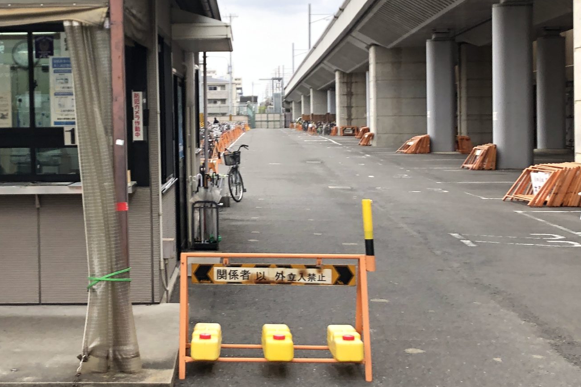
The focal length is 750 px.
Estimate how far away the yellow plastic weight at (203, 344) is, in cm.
557.8
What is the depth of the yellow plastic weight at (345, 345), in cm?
558.6
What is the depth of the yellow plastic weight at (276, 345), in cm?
557.4
